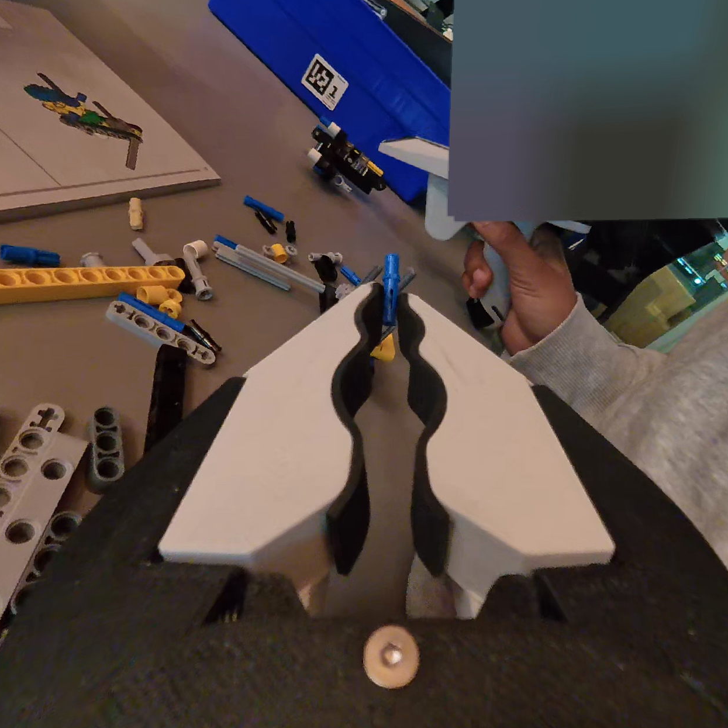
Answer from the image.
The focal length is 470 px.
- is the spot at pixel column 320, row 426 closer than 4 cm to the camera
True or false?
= false
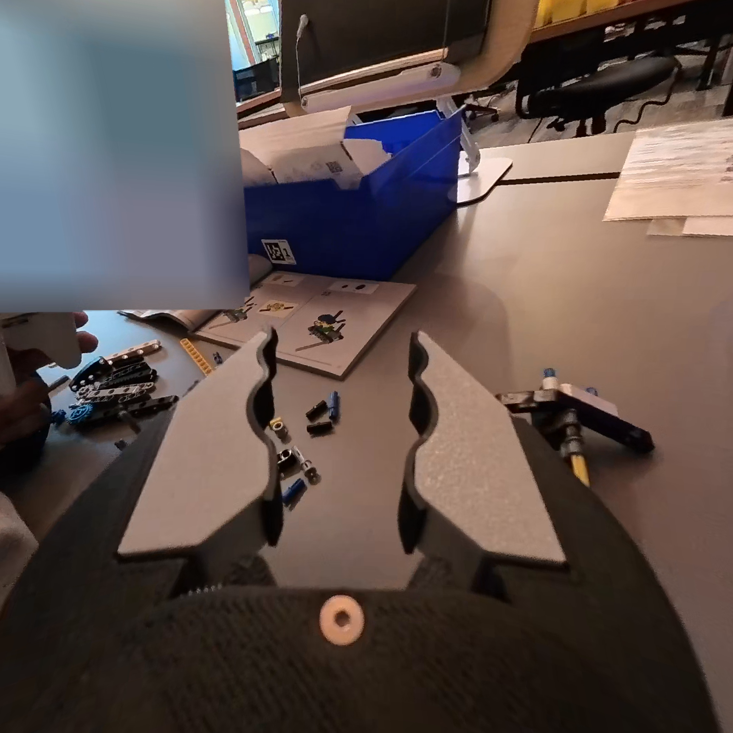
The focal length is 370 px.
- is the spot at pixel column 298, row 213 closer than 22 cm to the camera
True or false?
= false
